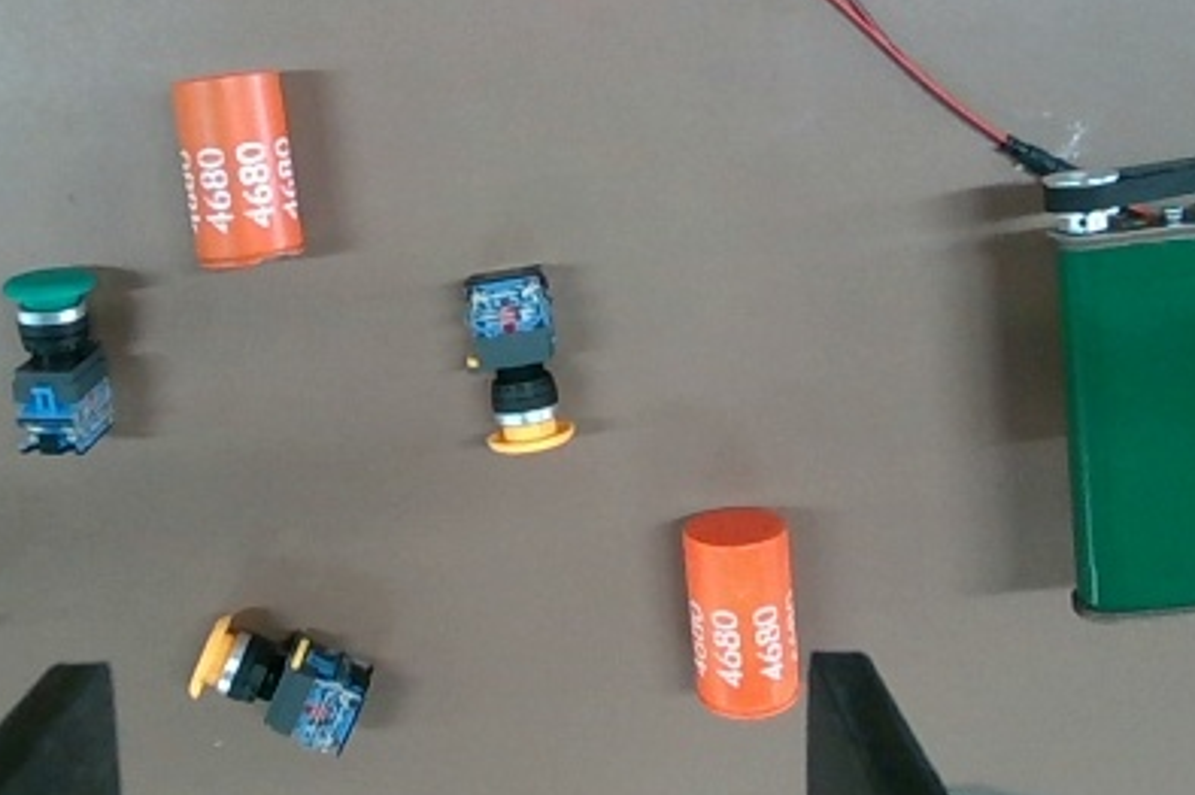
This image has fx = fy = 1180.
1. I need the width of the orange cylinder at [235, 138].
About 5 centimeters
2. Estimate the physical length of the orange cylinder at [235, 138] from the picture.
About 8 centimeters
3. Could you estimate how far the orange cylinder at [235, 138] is from the camera?
About 49 centimeters
